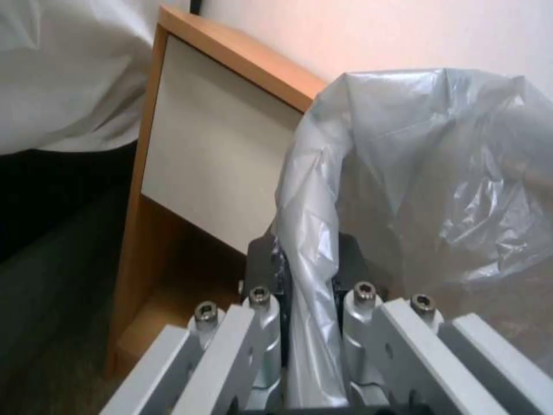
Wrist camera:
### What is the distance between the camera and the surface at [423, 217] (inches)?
6.7

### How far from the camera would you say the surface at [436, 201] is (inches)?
6.5

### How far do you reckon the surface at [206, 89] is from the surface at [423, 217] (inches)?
9.5

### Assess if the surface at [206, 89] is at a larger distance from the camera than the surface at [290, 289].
Yes

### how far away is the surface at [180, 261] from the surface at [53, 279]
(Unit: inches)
9.1

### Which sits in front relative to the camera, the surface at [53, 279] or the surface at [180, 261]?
surface at [53, 279]

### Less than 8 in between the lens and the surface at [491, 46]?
No

